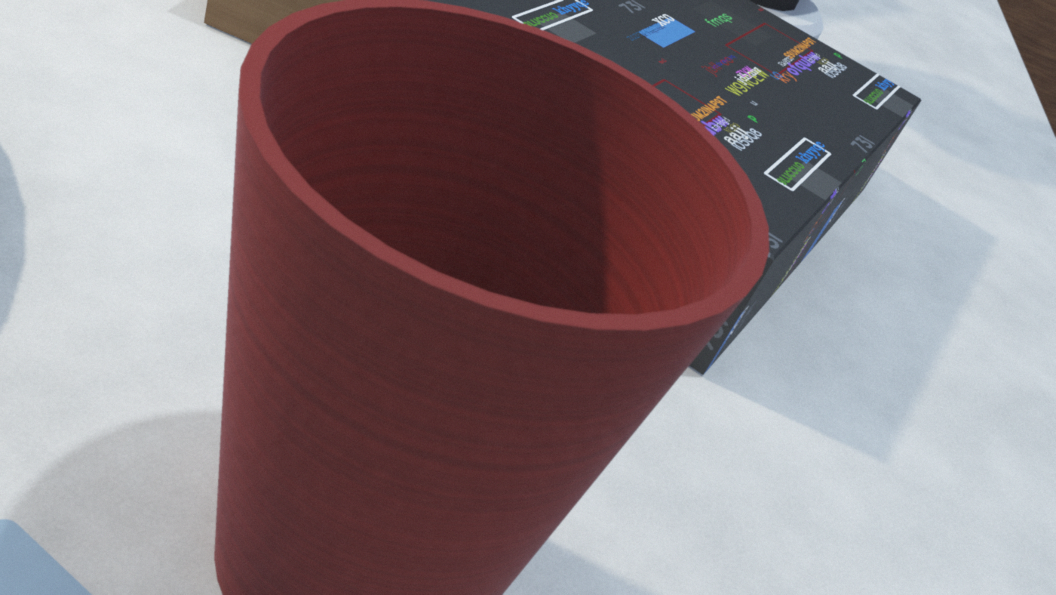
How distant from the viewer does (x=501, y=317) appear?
132 millimetres

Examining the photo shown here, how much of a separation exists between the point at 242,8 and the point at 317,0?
0.096ft

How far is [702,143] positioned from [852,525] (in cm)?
15.1

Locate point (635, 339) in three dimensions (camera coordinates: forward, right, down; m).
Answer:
(0.139, 0.014, 0.006)

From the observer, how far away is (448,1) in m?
0.347

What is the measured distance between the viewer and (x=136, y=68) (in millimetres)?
344

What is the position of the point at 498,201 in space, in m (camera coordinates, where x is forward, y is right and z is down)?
(0.214, -0.006, -0.019)

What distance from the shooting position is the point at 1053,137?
59.7cm

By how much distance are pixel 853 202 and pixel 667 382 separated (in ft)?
1.036

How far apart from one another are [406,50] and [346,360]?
0.234 feet

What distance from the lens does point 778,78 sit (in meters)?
0.394

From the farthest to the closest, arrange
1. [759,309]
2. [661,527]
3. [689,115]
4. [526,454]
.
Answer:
[759,309] > [661,527] > [689,115] > [526,454]

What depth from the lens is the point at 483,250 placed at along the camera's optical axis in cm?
22.0

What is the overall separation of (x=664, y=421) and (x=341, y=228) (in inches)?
7.21

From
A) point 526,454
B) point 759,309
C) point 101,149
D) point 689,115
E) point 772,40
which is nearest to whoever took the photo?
point 526,454

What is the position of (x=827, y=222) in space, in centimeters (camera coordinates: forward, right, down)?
(38.6, 11.0, -2.7)

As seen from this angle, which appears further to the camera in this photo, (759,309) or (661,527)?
(759,309)

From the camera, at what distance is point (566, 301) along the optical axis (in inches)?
8.47

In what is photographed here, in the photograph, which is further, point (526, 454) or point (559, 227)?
point (559, 227)

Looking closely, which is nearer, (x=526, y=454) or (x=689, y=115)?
(x=526, y=454)

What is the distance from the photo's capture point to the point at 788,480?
0.979 ft

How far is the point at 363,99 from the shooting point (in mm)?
193

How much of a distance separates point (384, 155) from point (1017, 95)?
0.544 metres
